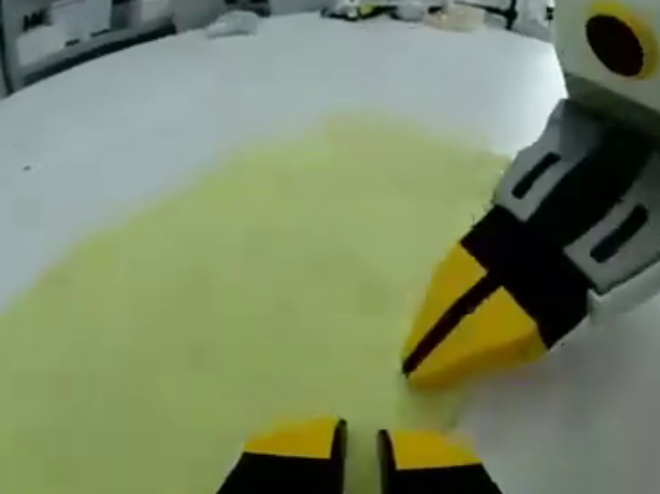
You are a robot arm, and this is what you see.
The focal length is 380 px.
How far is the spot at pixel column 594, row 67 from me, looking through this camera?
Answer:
3.8 in.
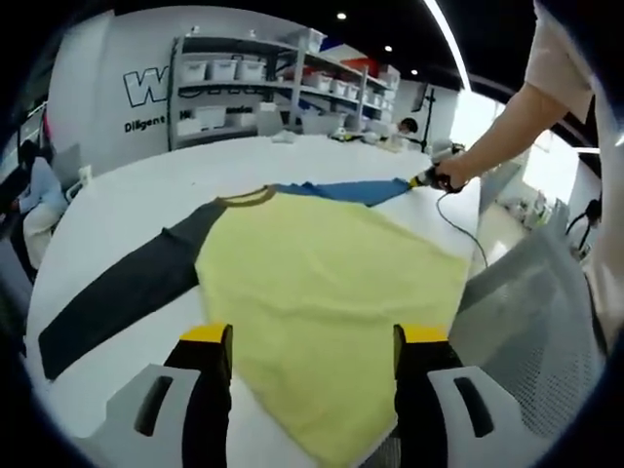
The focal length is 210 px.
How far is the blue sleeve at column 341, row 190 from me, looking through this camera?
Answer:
19.5 in.
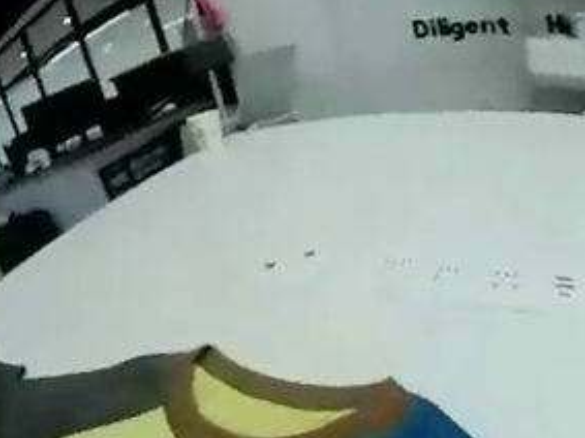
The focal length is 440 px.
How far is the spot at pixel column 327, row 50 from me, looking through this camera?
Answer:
90.7 in.
